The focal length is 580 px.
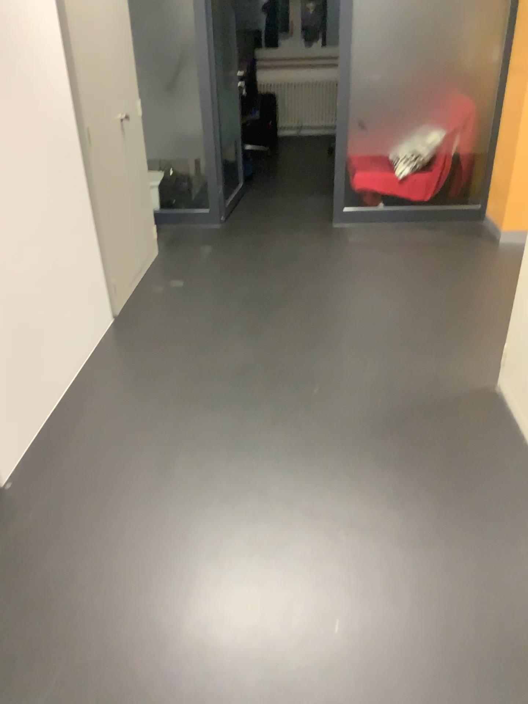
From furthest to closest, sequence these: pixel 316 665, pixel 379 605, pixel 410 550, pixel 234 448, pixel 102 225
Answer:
pixel 102 225 → pixel 234 448 → pixel 410 550 → pixel 379 605 → pixel 316 665

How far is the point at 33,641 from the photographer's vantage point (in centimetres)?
155

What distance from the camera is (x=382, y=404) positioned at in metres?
2.47

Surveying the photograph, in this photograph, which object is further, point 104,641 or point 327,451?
point 327,451

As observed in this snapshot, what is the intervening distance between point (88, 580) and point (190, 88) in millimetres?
3548

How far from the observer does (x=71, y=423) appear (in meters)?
2.40

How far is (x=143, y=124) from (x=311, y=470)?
10.6 feet

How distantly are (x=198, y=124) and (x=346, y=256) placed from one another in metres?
1.49

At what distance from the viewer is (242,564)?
175 centimetres

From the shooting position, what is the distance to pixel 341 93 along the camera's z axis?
4.13 metres

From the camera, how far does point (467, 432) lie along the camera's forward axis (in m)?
2.29

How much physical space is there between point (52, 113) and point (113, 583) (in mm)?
1900

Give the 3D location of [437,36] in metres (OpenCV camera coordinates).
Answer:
(1.18, -2.08, 3.92)

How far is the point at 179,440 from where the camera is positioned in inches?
90.4

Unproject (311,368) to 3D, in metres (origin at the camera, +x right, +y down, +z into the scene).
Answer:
(0.23, 0.11, 2.74)

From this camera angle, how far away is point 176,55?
4.15 m

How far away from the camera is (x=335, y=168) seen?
4.52m

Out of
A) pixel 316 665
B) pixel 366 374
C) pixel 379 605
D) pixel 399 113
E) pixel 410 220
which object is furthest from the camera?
pixel 410 220

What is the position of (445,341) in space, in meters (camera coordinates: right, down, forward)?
(0.92, -0.02, 2.93)

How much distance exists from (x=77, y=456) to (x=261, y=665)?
110 centimetres

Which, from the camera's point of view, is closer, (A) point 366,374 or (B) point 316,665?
(B) point 316,665

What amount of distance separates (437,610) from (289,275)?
250 cm

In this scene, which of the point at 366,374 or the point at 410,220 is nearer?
the point at 366,374
